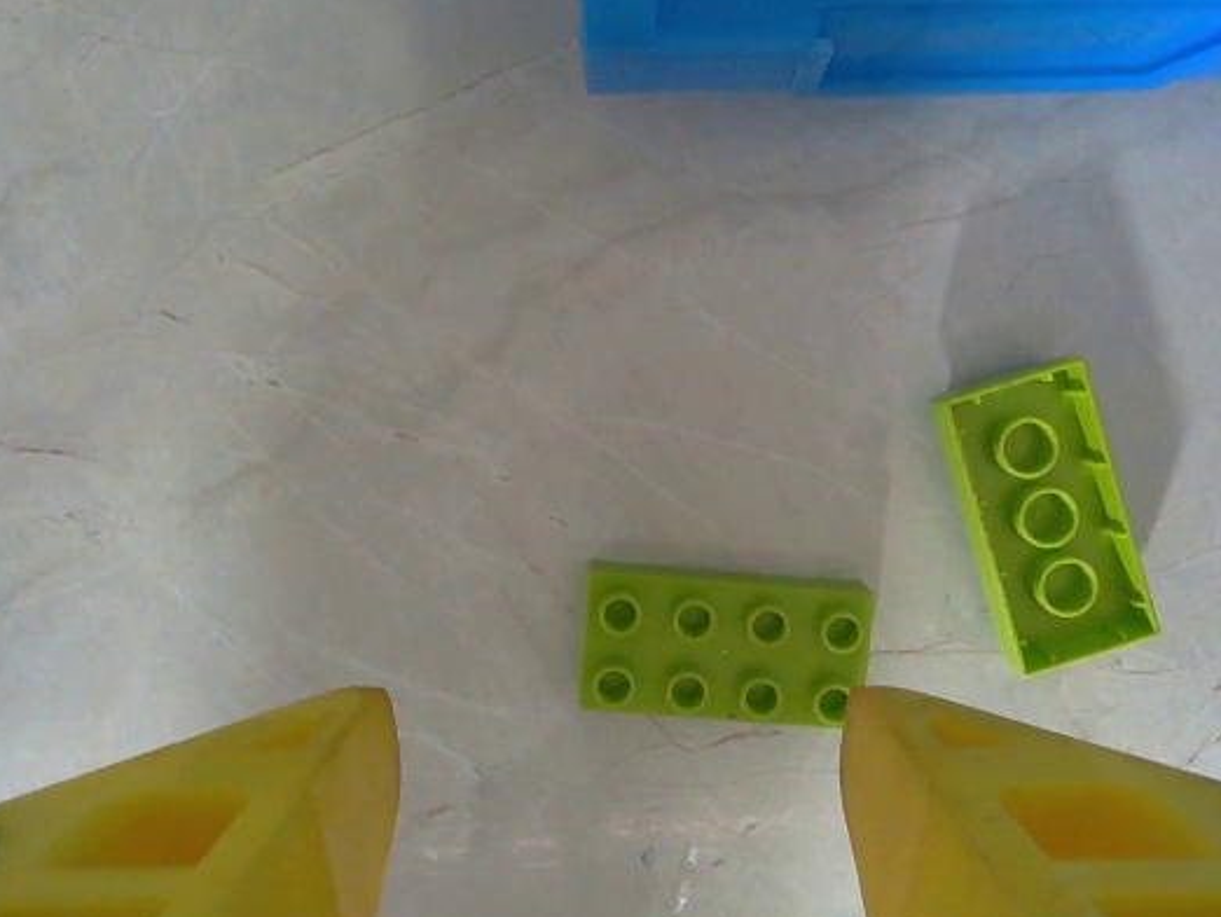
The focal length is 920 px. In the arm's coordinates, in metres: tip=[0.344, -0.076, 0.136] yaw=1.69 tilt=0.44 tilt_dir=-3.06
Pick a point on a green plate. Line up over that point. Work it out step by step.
Green plate: pixel (726, 642)
Spot straight below the gripper: (604, 538)
Offset right in the picture ≈ 0.026 m
Offset up in the picture ≈ -0.021 m
Picture right, in the arm's axes = (cos(yaw), sin(yaw)) = (cos(1.69), sin(1.69)) = (-0.119, 0.993)
Picture up, in the arm's axes = (-sin(yaw), cos(yaw)) = (-0.993, -0.119)
Move = offset right × picture right + offset up × picture up = 0.026 × (-0.119, 0.993) + (-0.021) × (-0.993, -0.119) = (0.018, 0.028) m
New position = tip + move = (0.344, -0.076) + (0.018, 0.028) = (0.362, -0.048) m
Length of the move = √(0.018² + 0.028²) = 0.033 m
Lined up to begin with (within 0.02 m)? 0.033 ≥ 0.02, so no
